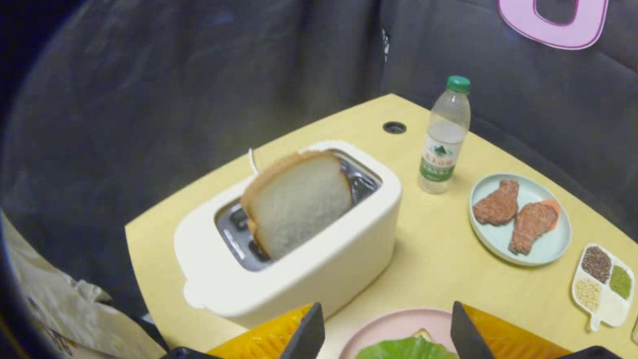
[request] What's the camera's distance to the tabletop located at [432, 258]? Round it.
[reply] 14 inches
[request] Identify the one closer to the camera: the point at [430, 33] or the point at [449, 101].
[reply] the point at [449, 101]
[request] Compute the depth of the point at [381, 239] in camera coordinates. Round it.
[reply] 10 inches
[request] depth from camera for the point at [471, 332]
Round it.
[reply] 3 inches
